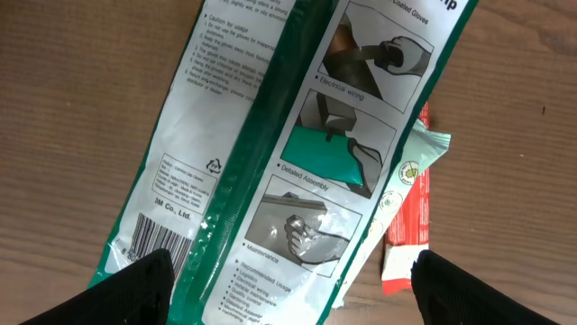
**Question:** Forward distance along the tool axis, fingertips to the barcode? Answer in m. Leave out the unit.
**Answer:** 0.059

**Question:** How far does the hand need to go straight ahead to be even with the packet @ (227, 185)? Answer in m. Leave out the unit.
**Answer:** 0.064

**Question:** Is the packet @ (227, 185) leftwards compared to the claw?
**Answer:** yes

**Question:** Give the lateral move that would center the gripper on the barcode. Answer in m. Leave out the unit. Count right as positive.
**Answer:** -0.077

